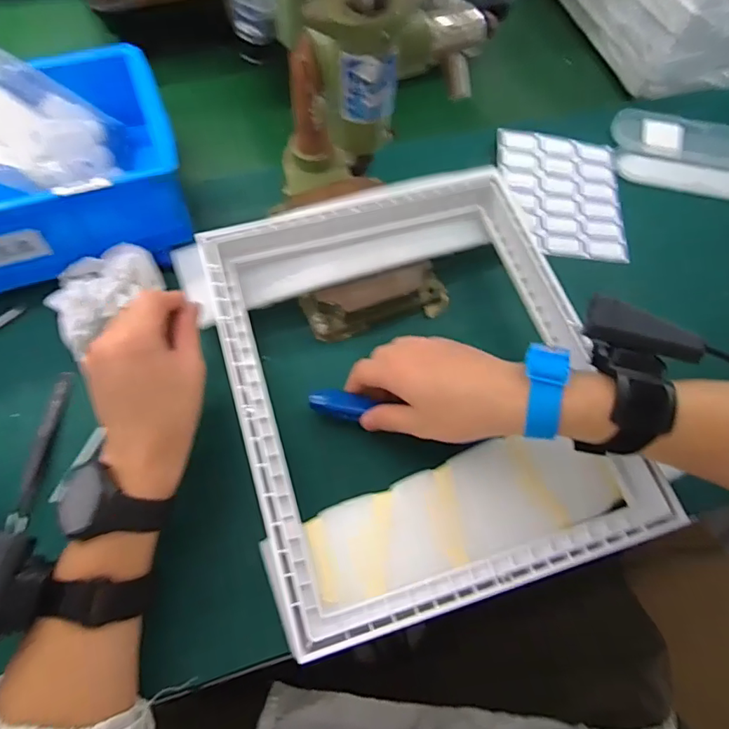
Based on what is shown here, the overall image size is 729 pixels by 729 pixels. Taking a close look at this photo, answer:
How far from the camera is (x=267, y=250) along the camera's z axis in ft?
1.426

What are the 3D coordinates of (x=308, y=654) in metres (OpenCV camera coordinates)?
(-0.034, 0.174, 0.309)

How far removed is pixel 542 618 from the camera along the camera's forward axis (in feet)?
1.787

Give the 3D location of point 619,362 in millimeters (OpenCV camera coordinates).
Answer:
(161, -1, 326)

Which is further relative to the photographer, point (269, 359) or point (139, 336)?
point (269, 359)

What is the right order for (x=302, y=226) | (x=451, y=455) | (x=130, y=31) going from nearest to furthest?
(x=451, y=455)
(x=302, y=226)
(x=130, y=31)

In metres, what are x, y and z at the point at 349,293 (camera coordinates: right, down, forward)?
(-0.014, -0.062, 0.452)

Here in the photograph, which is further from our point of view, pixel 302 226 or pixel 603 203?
pixel 603 203

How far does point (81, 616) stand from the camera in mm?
306

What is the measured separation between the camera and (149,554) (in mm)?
344

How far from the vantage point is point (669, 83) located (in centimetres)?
59.3

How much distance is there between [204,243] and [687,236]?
491 mm

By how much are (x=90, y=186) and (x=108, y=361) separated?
0.540 feet

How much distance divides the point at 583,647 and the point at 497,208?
441mm

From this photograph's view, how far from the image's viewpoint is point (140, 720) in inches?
12.47

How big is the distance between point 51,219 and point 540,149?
0.483 m

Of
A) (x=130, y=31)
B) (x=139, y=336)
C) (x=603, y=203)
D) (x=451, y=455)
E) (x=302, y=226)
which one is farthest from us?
(x=130, y=31)

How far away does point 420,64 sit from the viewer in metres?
0.337

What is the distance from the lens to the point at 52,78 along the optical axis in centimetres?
47.7

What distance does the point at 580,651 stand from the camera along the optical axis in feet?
1.713

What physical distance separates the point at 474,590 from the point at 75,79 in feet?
1.853

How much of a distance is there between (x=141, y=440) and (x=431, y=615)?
0.708 ft

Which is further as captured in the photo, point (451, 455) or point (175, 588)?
point (451, 455)
